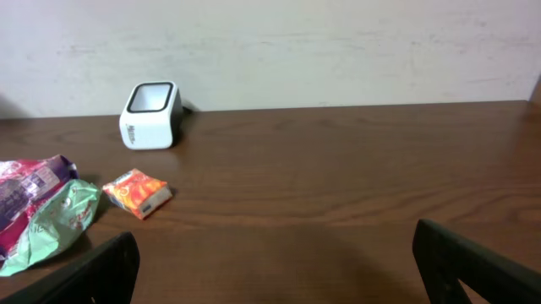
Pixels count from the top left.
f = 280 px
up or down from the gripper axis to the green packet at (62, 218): down
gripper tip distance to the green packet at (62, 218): 12.4 inches
